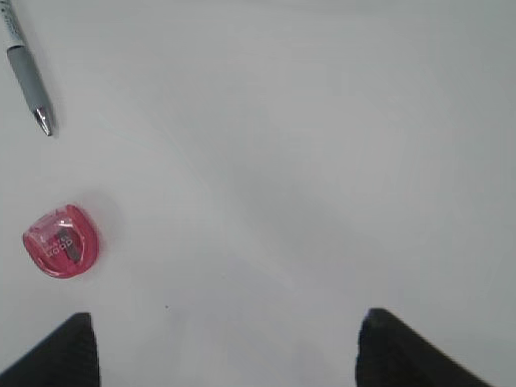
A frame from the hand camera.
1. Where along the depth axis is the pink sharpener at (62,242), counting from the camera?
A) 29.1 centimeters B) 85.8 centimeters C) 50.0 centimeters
A) 29.1 centimeters
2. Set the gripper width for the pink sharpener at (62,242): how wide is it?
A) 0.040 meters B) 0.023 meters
A) 0.040 meters
